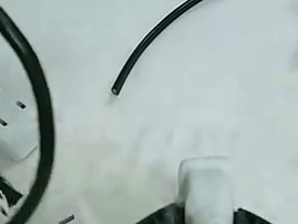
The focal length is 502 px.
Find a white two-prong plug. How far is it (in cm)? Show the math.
Position in the image: (202, 180)
Edges: (185, 220), (233, 213)
Span in pixels = sqrt((233 - 185)**2 + (220 - 213)**2) = 49 px
Physical span ~ 1.3 cm
Distance = focal length * physical span / span in pixels = 502 * 1.3 / 49 = 13.3 cm
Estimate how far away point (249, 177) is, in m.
0.237
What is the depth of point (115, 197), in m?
0.245
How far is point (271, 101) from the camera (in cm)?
25.6
